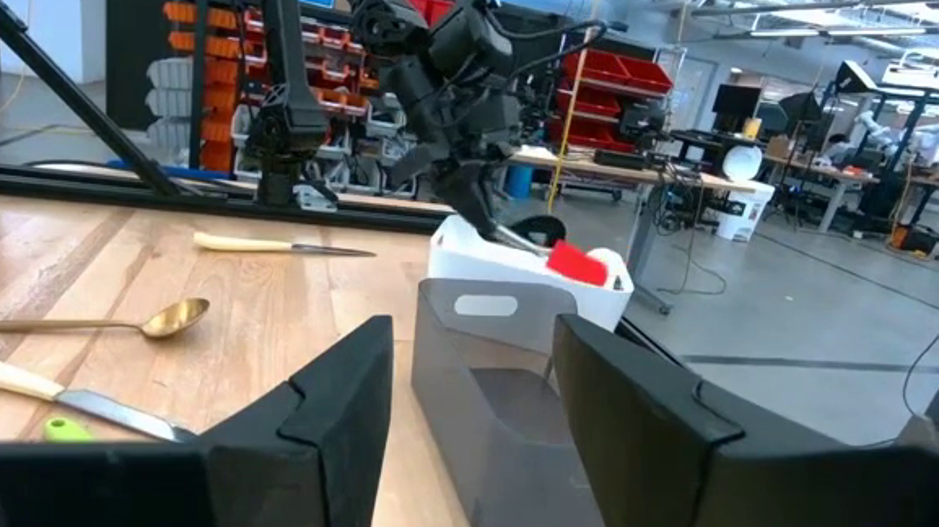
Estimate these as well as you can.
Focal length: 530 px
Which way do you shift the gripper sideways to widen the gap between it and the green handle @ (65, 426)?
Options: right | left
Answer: right
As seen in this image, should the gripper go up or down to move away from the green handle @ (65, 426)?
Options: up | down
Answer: up
